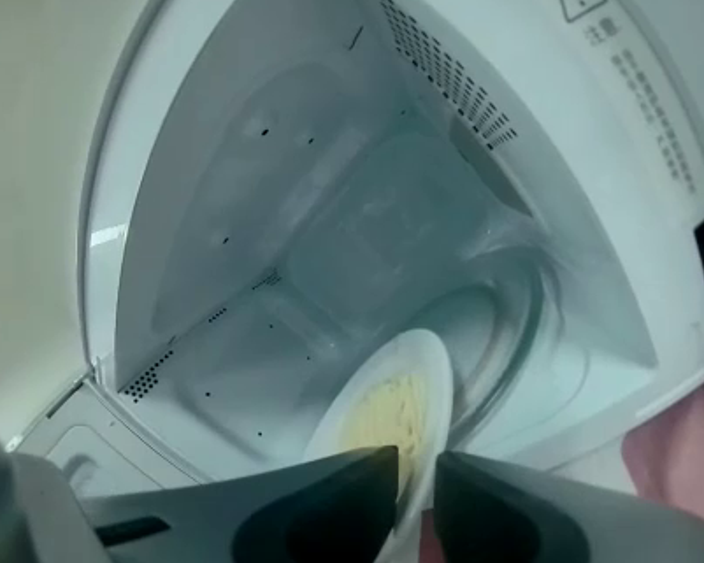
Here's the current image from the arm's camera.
**Question:** Find the difference in distance from the camera, the spot at (381, 174) versus the spot at (539, 465).
a: 36.2 cm b: 21.3 cm c: 12.6 cm d: 7.4 cm
**Answer:** b: 21.3 cm

**Question:** Checking: how far is the spot at (452, 200) from the spot at (432, 162)?
a: 2.3 cm b: 4.9 cm
**Answer:** b: 4.9 cm

**Question:** Distance to the spot at (452, 200) exceeds distance to the spot at (265, 467) by how much?
a: 3.8 cm b: 16.3 cm c: 33.7 cm d: 7.9 cm
**Answer:** d: 7.9 cm

**Question:** Now find how far the spot at (265, 467) is from the spot at (274, 427).
a: 5.1 cm b: 17.9 cm c: 9.6 cm
**Answer:** a: 5.1 cm

**Question:** Estimate the camera's range to the spot at (573, 299).
a: 11.3 cm b: 6.0 cm
**Answer:** a: 11.3 cm

